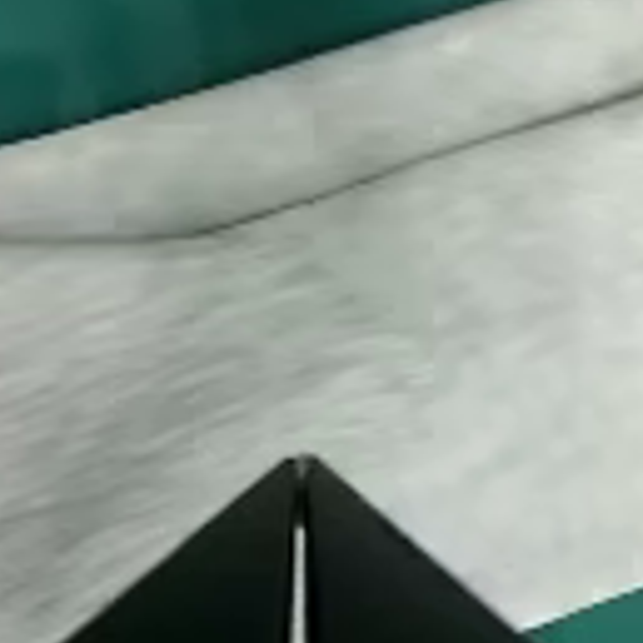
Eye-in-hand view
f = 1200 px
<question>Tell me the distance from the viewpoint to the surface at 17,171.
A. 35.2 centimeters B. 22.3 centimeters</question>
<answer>B</answer>
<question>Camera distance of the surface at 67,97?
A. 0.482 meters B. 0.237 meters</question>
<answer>B</answer>
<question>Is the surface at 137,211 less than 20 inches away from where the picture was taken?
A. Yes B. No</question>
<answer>A</answer>
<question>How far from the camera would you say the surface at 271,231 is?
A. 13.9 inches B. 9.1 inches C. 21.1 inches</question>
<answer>B</answer>
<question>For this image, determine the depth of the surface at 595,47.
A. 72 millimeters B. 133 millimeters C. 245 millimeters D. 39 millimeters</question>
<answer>C</answer>
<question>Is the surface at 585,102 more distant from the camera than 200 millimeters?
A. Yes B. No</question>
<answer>A</answer>
